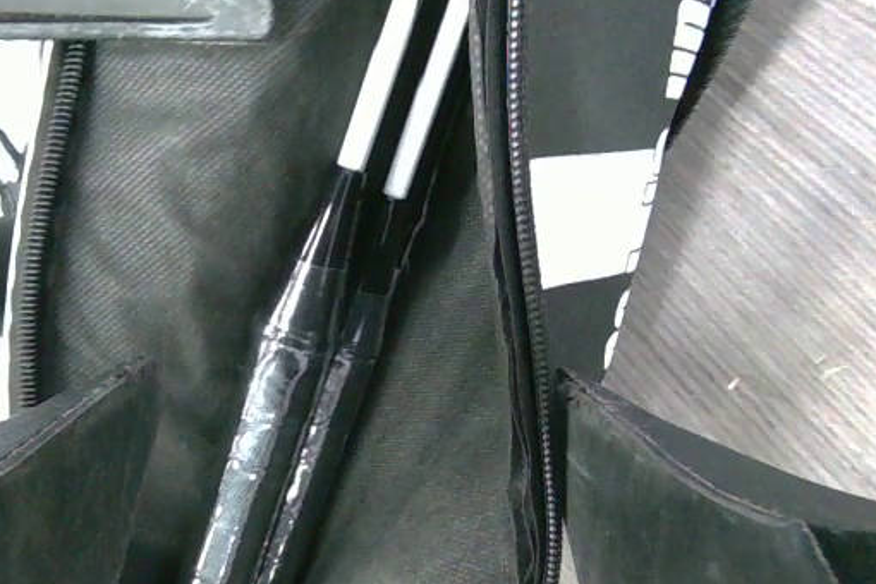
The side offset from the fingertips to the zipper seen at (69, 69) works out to 6.1 centimetres left.
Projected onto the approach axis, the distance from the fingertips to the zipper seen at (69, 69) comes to 4.9 centimetres.
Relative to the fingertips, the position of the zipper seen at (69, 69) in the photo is higher.
